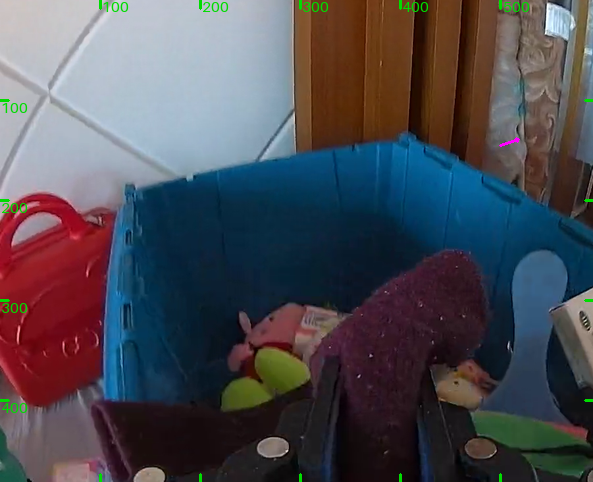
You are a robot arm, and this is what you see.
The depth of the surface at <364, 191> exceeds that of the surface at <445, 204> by 5.1 inches.
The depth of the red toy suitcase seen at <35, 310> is 19.2 inches.
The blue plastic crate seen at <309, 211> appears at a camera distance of 22.6 inches.
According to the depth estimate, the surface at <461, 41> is 29.4 inches from the camera.
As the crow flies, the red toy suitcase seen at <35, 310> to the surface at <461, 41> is 36.5 inches.
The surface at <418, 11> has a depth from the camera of 26.4 inches.
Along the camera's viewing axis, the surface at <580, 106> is 38.8 inches out.
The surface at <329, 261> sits 24.3 inches from the camera.
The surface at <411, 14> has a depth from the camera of 24.9 inches.
